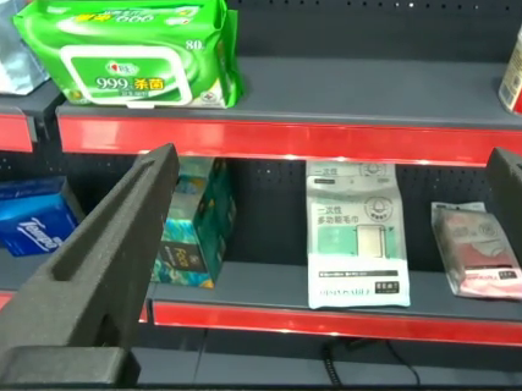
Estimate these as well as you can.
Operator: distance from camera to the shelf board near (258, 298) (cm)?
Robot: Maybe 71.0 cm.
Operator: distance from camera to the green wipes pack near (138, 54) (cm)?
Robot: Maybe 37.0 cm.
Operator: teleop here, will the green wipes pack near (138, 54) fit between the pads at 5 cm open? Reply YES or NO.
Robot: NO
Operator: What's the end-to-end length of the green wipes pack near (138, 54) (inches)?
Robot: Around 7.3 in long.
